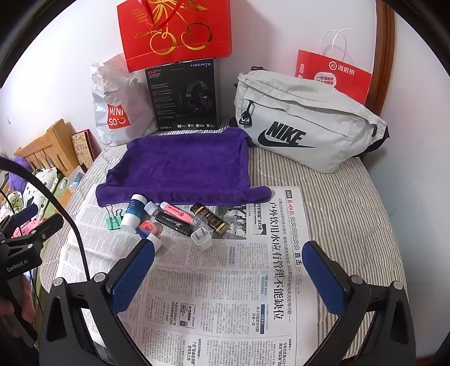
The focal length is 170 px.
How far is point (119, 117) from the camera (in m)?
0.413
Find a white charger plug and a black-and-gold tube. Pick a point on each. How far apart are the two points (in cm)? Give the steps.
White charger plug: pixel (201, 238), depth ≈ 26.9 cm
Black-and-gold tube: pixel (209, 217), depth ≈ 31.4 cm
Difference in the image plane ≈ 2.9 cm
Depth difference = 31.4 − 26.9 = 4.5 cm
Distance = √(difference in the image plane² + depth difference²) = √(2.9² + 4.5²) = 5.4 cm
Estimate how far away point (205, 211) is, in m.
0.322
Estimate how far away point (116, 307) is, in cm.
5.3
